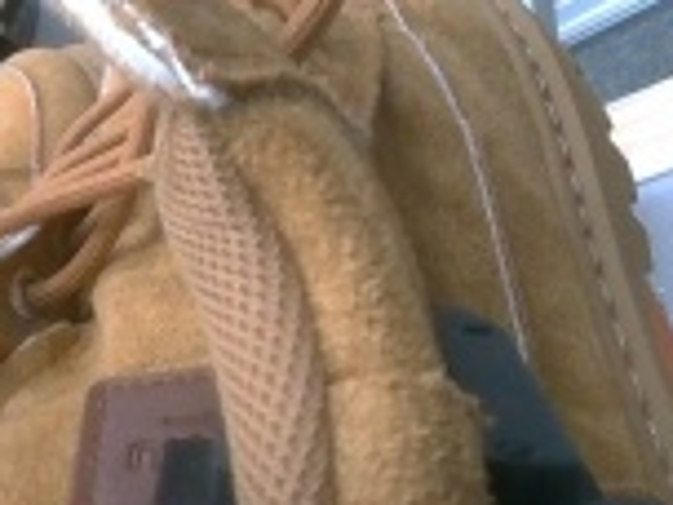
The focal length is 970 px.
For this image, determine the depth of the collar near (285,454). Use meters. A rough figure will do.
Approx. 0.07 meters.

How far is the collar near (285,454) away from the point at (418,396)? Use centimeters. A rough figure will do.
Approx. 1 centimeter.

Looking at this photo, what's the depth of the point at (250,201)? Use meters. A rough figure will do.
Approx. 0.08 meters.

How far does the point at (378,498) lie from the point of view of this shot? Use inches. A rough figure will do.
Approx. 3 inches.

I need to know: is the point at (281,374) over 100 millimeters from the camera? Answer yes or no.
No.

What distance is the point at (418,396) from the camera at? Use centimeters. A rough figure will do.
Approx. 7 centimeters.

